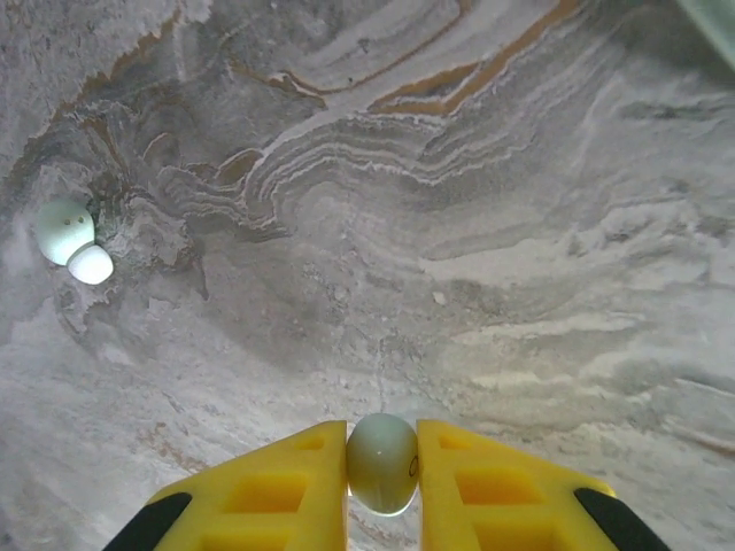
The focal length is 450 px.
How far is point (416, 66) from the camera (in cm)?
7.9
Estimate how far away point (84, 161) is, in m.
0.139
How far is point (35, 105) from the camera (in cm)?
14.3
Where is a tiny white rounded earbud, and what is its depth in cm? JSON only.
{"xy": [381, 465], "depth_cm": 8.1}
